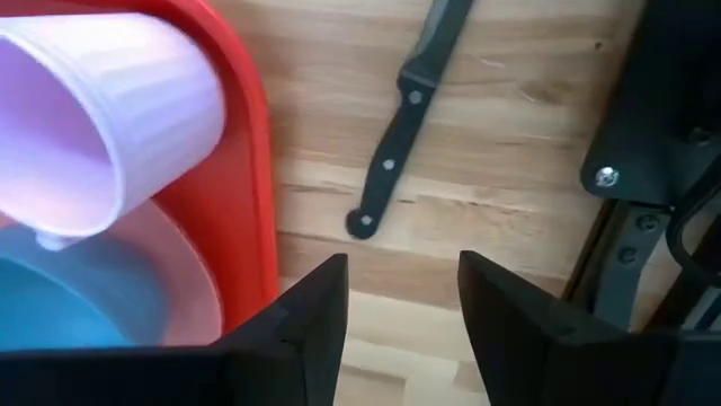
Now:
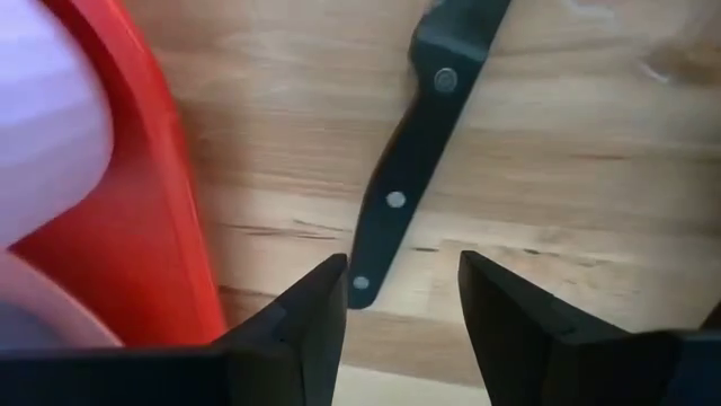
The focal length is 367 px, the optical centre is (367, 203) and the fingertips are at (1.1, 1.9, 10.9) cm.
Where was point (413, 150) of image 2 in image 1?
[399, 136]
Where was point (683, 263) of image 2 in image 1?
[565, 211]
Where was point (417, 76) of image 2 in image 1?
[401, 94]
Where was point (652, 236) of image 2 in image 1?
[544, 194]
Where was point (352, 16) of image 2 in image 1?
[367, 60]
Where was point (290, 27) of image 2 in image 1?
[333, 64]
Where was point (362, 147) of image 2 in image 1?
[369, 134]
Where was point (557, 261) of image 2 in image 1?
[488, 210]
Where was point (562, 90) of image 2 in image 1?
[480, 104]
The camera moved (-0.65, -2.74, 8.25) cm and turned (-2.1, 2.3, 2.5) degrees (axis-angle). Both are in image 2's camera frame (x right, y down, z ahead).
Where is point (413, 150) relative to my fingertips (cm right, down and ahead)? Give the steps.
Match in image 1: (399, 136)
Lens distortion: small
Corrected for the turn = (399, 136) rotated by (2.1, -2.3, -2.5) degrees = (381, 121)
Shift in x = 381 − 413 = -32 px
Pixels from centre = 381 − 367 = 14 px
Depth = (focal length × move right − pixels from centre × move ahead) ÷ shift = (367 × (-0.65) − 14 × 8.25) ÷ (-32) = (-238.55 − 115.5) ÷ (-32) = -354.05 ÷ (-32) = 11.1 cm
Right of the camera = (x − centre x) × depth ÷ focal length = (413 − 367) × 11.1 ÷ 367 = 1.4 cm
Down from the camera = (y − centre y) × depth ÷ focal length = (150 − 203) × 11.1 ÷ 367 = -1.6 cm
Offset = (right, down, depth) − fingertips = (1.4, -1.6, 11.1) − (1.1, 1.9, 10.9) = (0.3, -3.5, 0.2) cm
Between the fingers? no
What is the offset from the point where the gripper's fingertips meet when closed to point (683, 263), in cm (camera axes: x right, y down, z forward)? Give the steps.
Match in image 1: (565, 211)
Lens distortion: small
Corrected for the turn = (565, 211) rotated by (2.1, -2.3, -2.5) degrees = (546, 189)
Shift in x = 546 − 683 = -137 px
Pixels from centre = 546 − 367 = 179 px
Depth = (focal length × move right − pixels from centre × move ahead) ÷ shift = (367 × (-0.65) − 179 × 8.25) ÷ (-137) = (-238.55 − 1476.75) ÷ (-137) = -1715.3 ÷ (-137) = 12.5 cm
Right of the camera ≈ 10.9 cm
Down from the camera ≈ 2.1 cm
Offset = (right, down, depth) − fingertips = (10.9, 2.1, 12.5) − (1.1, 1.9, 10.9) = (9.8, 0.2, 1.6) cm
Between the fingers? no
